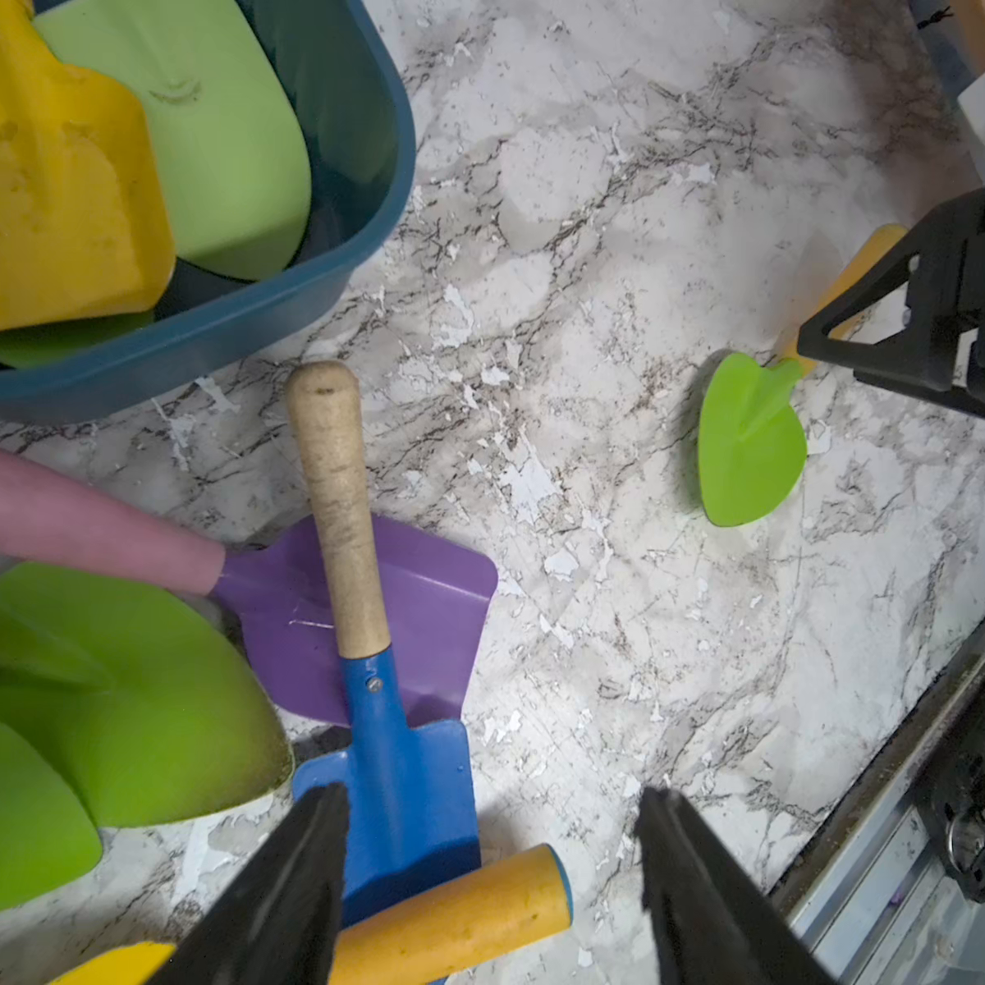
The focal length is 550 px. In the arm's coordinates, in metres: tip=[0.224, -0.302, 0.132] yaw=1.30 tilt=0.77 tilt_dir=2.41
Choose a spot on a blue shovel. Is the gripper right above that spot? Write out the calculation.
Blue shovel: pixel (411, 802)
Where the gripper would land: (369, 722)
Error right in the image ≈ 0.018 m
Error up in the image ≈ -0.027 m
Image right, in the arm's axes = (cos(yaw), sin(yaw)) = (cos(1.30), sin(1.30)) = (0.267, 0.964)
Image up, in the arm's axes = (-sin(yaw), cos(yaw)) = (-0.964, 0.267)
Move = error right × image right + error up × image up = 0.018 × (0.267, 0.964) + (-0.027) × (-0.964, 0.267) = (0.031, 0.010) m
New position = tip + move = (0.224, -0.302) + (0.031, 0.010) = (0.255, -0.292) m
Length of the move = √(0.031² + 0.010²) = 0.033 m
Lined up (within 0.02 m)? 0.033 ≥ 0.02, so no
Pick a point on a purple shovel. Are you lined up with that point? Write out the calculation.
Purple shovel: pixel (436, 613)
Where the gripper would land: (369, 722)
Error right in the image ≈ 0.027 m
Error up in the image ≈ 0.034 m
Image right, in the arm's axes = (cos(yaw), sin(yaw)) = (cos(1.30), sin(1.30)) = (0.267, 0.964)
Image up, in the arm's axes = (-sin(yaw), cos(yaw)) = (-0.964, 0.267)
Move = error right × image right + error up × image up = 0.027 × (0.267, 0.964) + 0.034 × (-0.964, 0.267) = (-0.026, 0.035) m
New position = tip + move = (0.224, -0.302) + (-0.026, 0.035) = (0.198, -0.267) m
Length of the move = √((-0.026)² + 0.035²) = 0.044 m
Lined up (within 0.02 m)? 0.044 ≥ 0.02, so no
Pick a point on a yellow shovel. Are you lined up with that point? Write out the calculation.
Yellow shovel: pixel (29, 186)
Where the gripper would land: (369, 722)
Error right in the image ≈ -0.114 m
Error up in the image ≈ 0.157 m
Image right, in the arm's axes = (cos(yaw), sin(yaw)) = (cos(1.30), sin(1.30)) = (0.267, 0.964)
Image up, in the arm's axes = (-sin(yaw), cos(yaw)) = (-0.964, 0.267)
Move = error right × image right + error up × image up = -0.114 × (0.267, 0.964) + 0.157 × (-0.964, 0.267) = (-0.182, -0.068) m
New position = tip + move = (0.224, -0.302) + (-0.182, -0.068) = (0.042, -0.370) m
Length of the move = √((-0.182)² + (-0.068)²) = 0.194 m
Lined up (within 0.02 m)? 0.194 ≥ 0.02, so no
